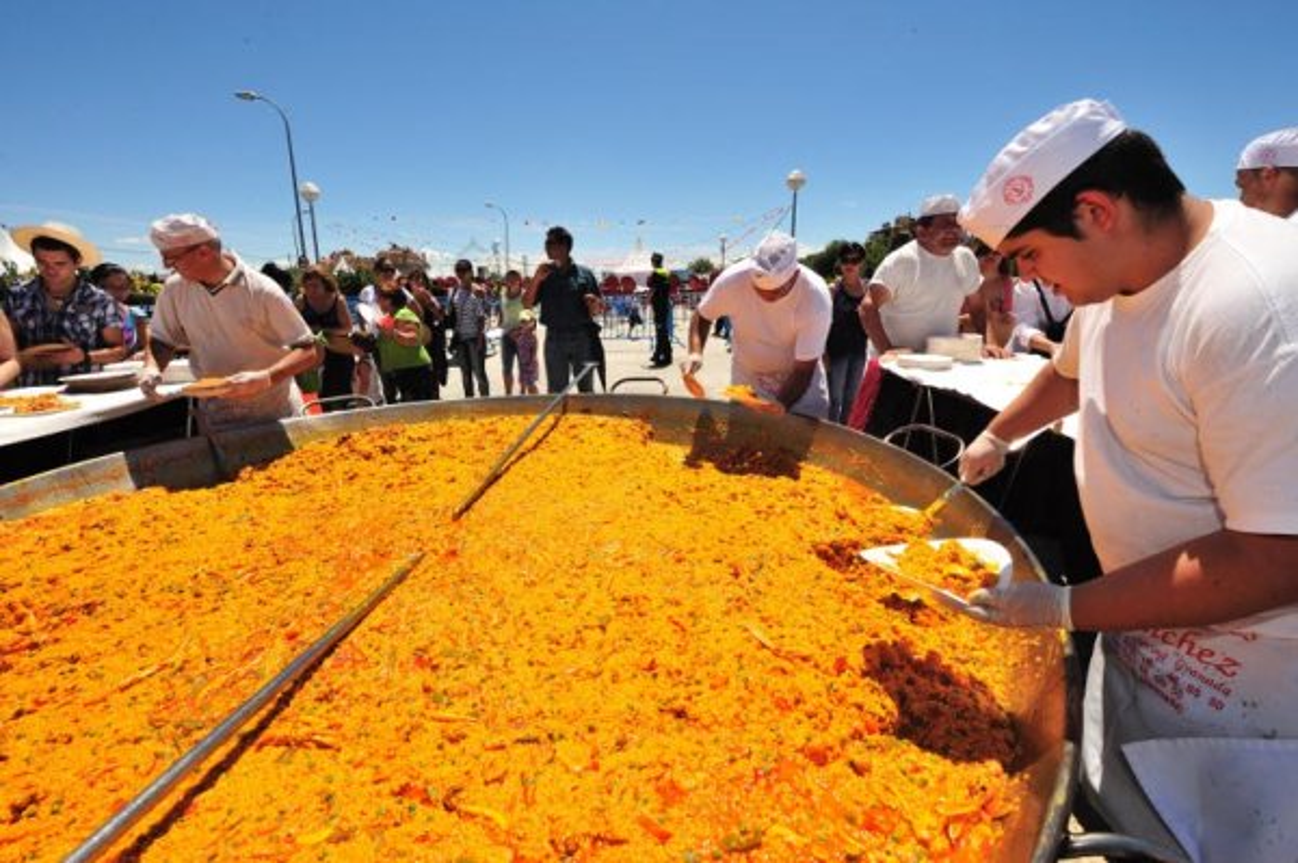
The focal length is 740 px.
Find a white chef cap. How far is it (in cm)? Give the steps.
Pixel: (1037, 165)
Edge pixels: (965, 228), (1110, 104)
Span in the image = sqrt((1110 - 965)**2 + (228 - 104)**2) = 191 px
Actual span ~ 27.5 cm
Depth = focal length * actual span / span in the image = 740 * 27.5 / 191 = 106.5 cm
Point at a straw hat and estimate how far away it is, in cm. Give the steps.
Pixel: (61, 236)
Edge pixels: (9, 232), (102, 256)
Span in the image = sqrt((102 - 9)**2 + (256 - 232)**2) = 96 px
Actual span ~ 36.1 cm
Depth = focal length * actual span / span in the image = 740 * 36.1 / 96 = 278.3 cm
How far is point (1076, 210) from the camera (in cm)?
106.1
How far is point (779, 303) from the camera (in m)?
2.530
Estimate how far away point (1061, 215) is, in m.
1.069
